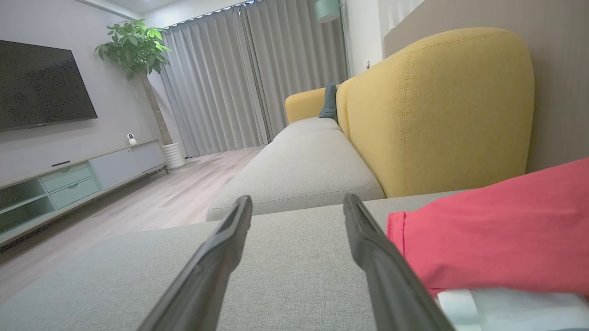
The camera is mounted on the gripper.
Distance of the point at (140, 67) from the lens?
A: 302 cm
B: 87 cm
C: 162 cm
A
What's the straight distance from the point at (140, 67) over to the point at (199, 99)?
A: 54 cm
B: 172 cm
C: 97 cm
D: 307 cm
C
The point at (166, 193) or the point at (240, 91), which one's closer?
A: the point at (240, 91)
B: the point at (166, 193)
B
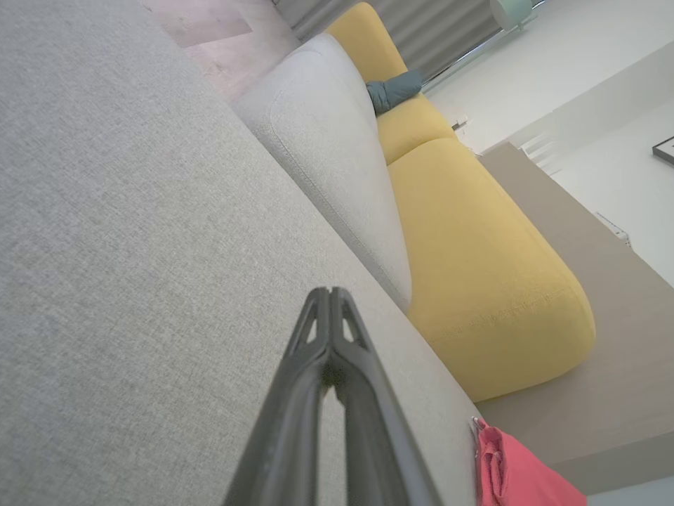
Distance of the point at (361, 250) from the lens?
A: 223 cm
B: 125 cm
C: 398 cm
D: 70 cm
D
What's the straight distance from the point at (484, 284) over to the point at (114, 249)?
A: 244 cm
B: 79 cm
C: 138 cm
B
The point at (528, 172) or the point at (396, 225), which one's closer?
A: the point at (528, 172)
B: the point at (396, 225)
B
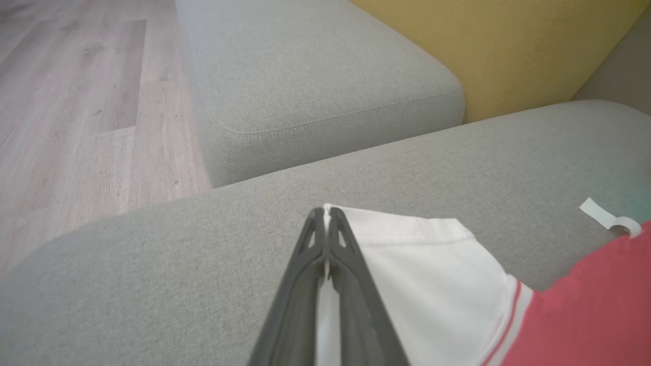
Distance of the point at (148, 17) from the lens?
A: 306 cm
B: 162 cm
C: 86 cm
B
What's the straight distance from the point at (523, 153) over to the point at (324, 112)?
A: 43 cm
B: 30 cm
B
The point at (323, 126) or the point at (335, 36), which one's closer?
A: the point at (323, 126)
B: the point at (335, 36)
A
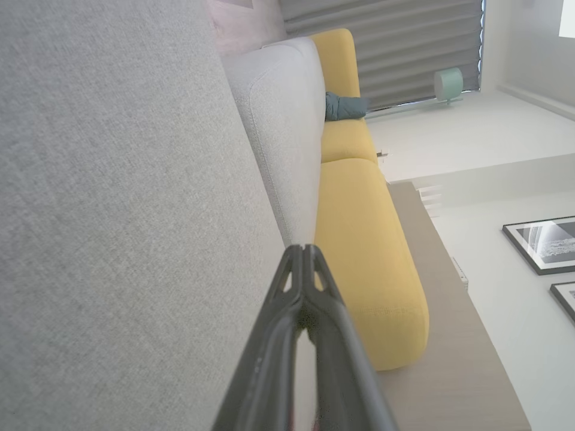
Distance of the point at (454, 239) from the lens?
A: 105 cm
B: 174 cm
B
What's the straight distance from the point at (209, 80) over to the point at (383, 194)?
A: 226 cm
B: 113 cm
B
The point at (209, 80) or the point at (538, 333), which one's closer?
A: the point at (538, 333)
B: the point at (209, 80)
B
